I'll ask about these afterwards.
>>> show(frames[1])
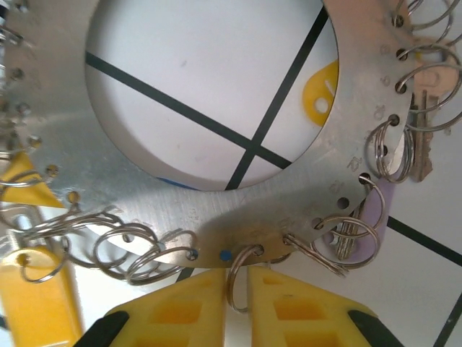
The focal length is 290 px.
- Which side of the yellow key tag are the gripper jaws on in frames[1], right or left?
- Left.
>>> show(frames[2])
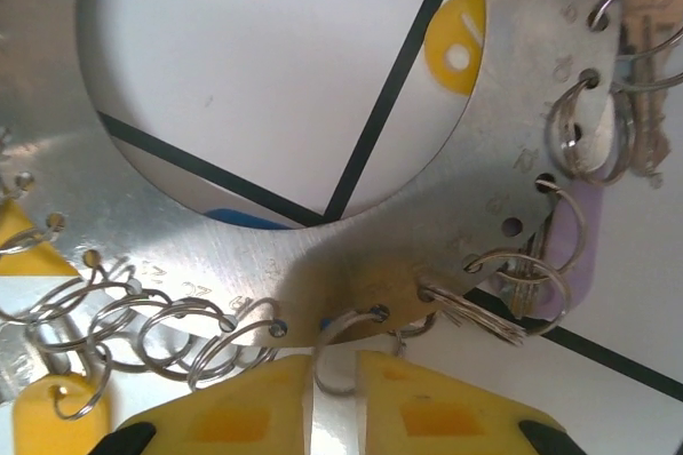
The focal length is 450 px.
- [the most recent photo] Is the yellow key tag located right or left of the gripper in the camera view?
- Left.
